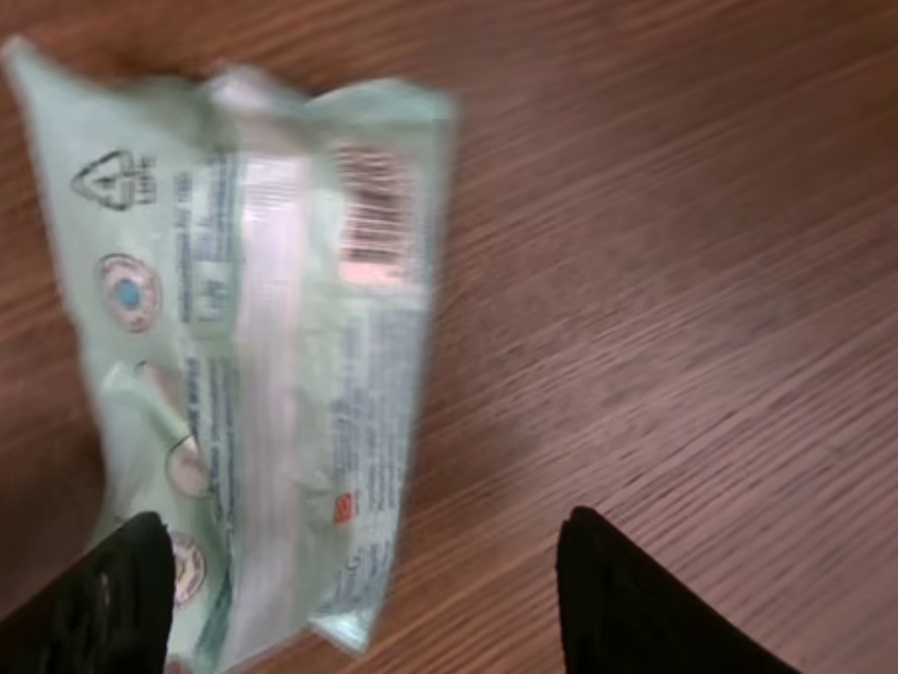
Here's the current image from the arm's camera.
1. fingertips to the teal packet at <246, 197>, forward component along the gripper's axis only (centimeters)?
That'd be 3.1 cm.
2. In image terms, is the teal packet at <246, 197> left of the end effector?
yes
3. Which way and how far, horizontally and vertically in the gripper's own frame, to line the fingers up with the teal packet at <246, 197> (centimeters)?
It's 1.9 cm to the left and 4.4 cm up in the gripper's frame.
